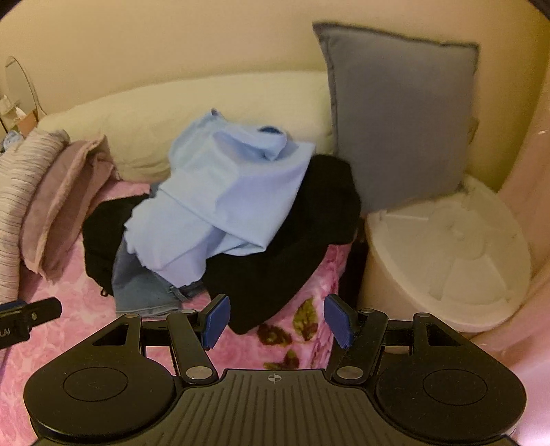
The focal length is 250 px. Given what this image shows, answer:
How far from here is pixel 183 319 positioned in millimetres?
92

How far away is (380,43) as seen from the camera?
1.066ft

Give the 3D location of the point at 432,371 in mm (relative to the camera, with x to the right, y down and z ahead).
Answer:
(45, 34, 54)

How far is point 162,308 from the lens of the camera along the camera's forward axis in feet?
1.621

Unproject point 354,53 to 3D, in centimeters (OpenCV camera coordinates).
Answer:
(15.2, -34.1, 34.6)

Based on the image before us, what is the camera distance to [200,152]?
1.489ft

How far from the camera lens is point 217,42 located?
0.537 meters

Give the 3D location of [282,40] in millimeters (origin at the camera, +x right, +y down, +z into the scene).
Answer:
(34, -520, 500)

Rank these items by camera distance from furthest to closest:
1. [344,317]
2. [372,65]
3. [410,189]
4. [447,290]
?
[410,189], [447,290], [372,65], [344,317]

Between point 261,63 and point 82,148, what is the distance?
608 mm

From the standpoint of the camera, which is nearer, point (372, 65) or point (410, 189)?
point (372, 65)

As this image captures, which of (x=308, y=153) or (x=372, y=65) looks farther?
(x=308, y=153)

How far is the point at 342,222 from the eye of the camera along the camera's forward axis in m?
0.438

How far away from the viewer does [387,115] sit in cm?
42.1

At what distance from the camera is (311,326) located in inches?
18.00

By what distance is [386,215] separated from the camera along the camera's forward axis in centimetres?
56.0

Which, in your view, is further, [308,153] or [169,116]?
[169,116]

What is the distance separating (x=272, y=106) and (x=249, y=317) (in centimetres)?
43.6

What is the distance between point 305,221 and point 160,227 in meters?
0.257

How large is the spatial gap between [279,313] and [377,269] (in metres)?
0.234

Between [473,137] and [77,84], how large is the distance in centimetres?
149.5

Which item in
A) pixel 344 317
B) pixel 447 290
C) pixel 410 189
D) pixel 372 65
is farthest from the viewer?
pixel 410 189

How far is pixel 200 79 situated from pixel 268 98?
8.97 inches
